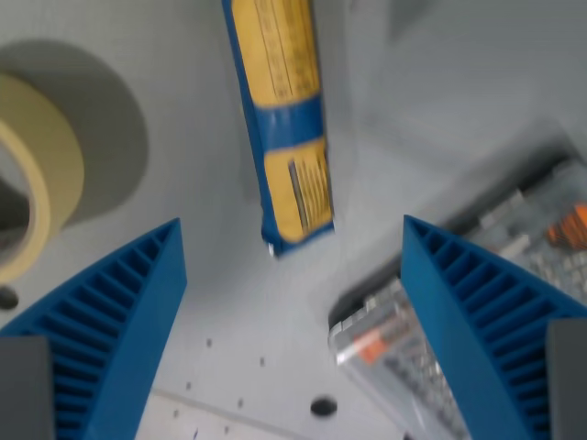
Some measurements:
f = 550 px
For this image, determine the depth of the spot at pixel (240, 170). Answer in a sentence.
The depth is 30.0 cm.
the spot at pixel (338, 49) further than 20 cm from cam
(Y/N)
Y
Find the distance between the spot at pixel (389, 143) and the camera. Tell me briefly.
About 29.6 cm.
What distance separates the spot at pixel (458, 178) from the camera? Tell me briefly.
30.4 cm or so.
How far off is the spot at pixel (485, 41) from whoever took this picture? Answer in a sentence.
I'd estimate 27.5 cm.
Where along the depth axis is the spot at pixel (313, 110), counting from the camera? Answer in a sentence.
The depth is 26.2 cm.
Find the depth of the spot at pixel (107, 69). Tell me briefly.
Depth: 27.7 cm.
